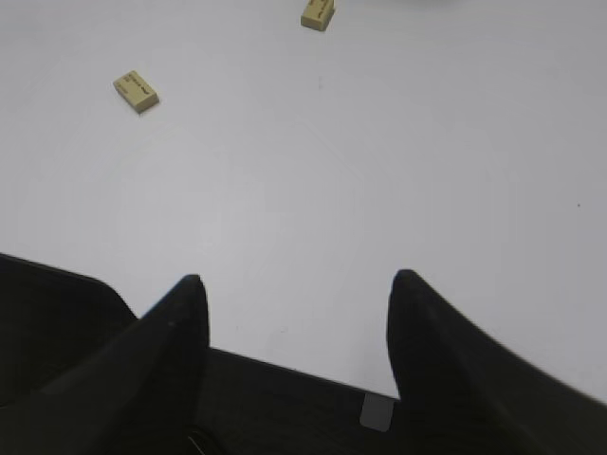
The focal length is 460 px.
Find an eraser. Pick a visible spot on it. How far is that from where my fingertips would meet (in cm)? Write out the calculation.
Where the fingertips would meet: pixel (300, 308), depth ≈ 12.1 cm
Eraser: pixel (139, 95), depth ≈ 37.7 cm
Ahead = object depth - fingertip depth = 37.7 - 12.1 = 25.6 cm
Right of the fingertips ≈ -13.2 cm
Down from the fingertips ≈ -11.8 cm
Distance = √(ahead² + right² + down²) = √(25.6² + (-13.2)² + (-11.8)²) = 31.1 cm
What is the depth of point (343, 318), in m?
0.317
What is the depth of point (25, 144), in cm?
36.6
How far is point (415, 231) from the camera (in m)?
0.345
